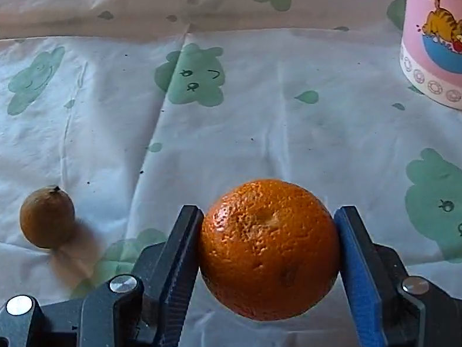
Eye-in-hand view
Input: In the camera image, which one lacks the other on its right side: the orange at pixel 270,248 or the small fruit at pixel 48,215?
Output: the orange
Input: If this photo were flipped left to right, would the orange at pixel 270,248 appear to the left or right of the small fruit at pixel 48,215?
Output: left
